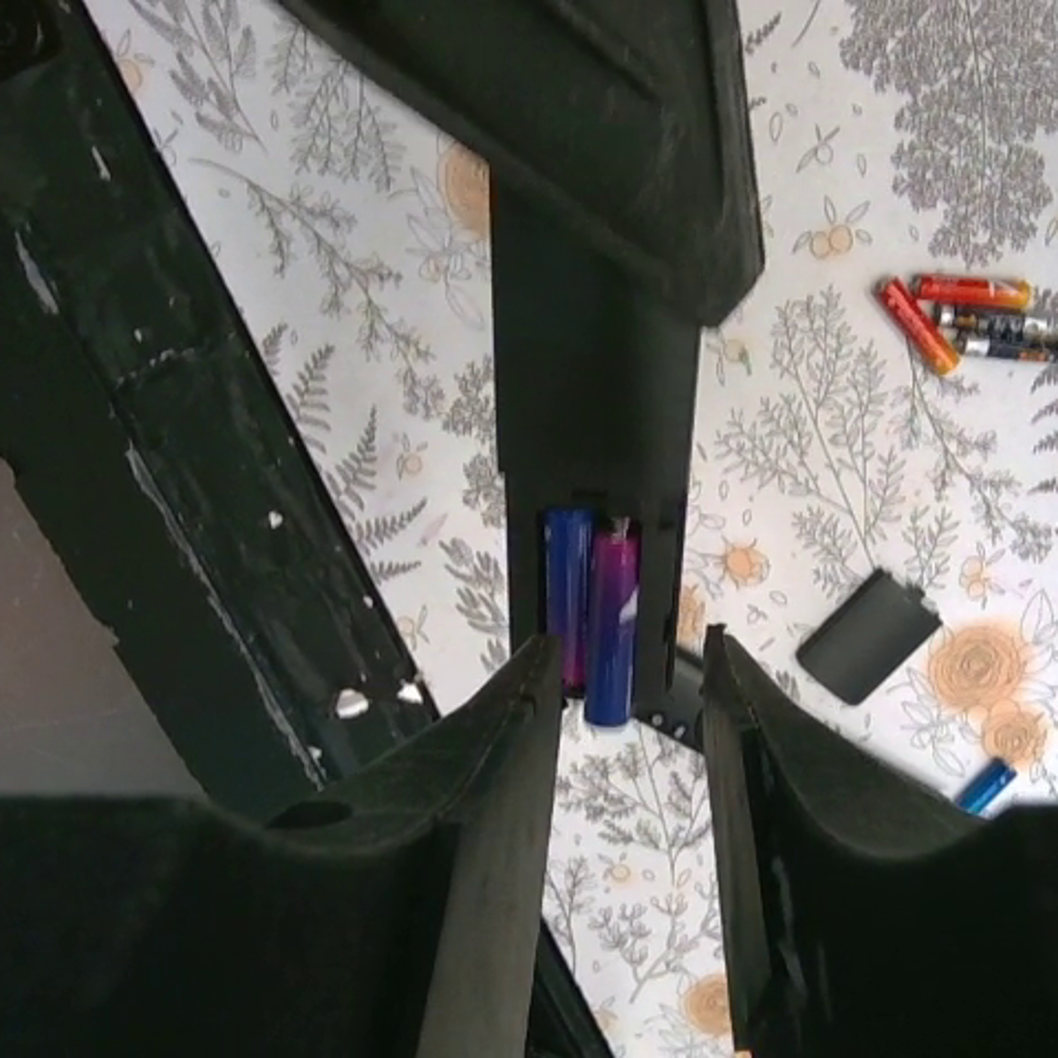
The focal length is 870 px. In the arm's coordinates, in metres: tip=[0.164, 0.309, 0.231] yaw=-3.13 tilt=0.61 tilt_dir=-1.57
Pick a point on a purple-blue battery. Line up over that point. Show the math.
Purple-blue battery: pixel (618, 545)
Going straight down, the gripper lands at: (633, 590)
Offset right in the picture: about -0.003 m
Offset up in the picture: about 0.010 m
Picture right, in the arm's axes = (cos(yaw), sin(yaw)) = (cos(-3.13), sin(-3.13)) = (-1.000, -0.012)
Picture up, in the arm's axes = (-sin(yaw), cos(yaw)) = (0.012, -1.000)
Move = offset right * picture right + offset up * picture up = -0.003 * (-1.000, -0.012) + 0.010 * (0.012, -1.000) = (0.003, -0.010) m
Goal = tip + move = (0.164, 0.309) + (0.003, -0.010) = (0.167, 0.299) m
Length of the move = sqrt(0.003^2 + (-0.010)^2) = 0.010 m
Lined up already (within 0.02 m)? 0.010 < 0.02, so yes
